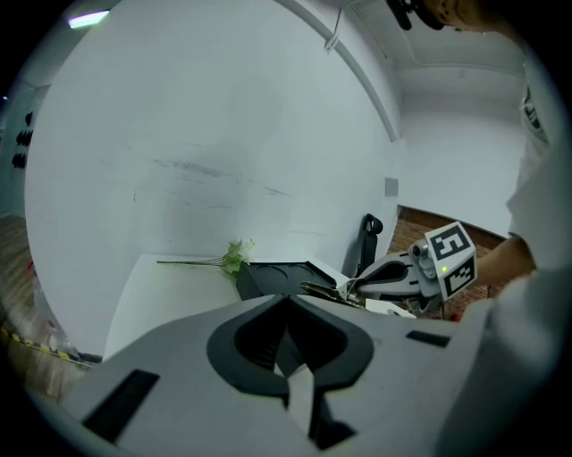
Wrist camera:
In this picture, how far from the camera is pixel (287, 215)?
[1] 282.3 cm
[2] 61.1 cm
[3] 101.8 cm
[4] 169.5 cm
2
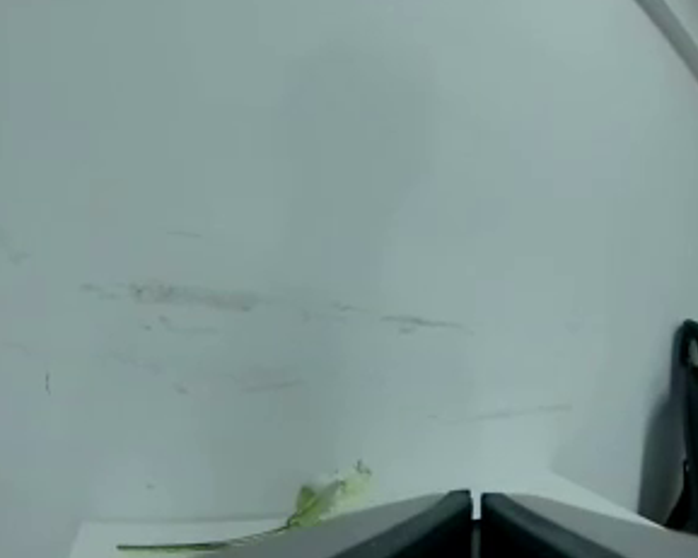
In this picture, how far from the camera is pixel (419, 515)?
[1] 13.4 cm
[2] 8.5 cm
2
